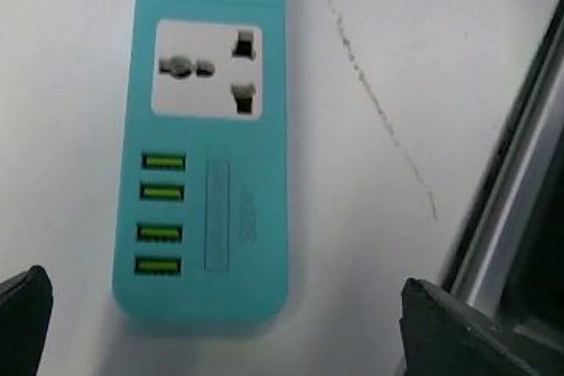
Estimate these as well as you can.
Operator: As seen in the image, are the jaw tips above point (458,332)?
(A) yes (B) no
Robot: (A) yes
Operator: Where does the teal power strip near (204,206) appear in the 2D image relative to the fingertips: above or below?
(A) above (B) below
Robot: (A) above
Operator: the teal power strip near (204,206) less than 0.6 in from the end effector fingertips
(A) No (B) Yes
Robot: (A) No
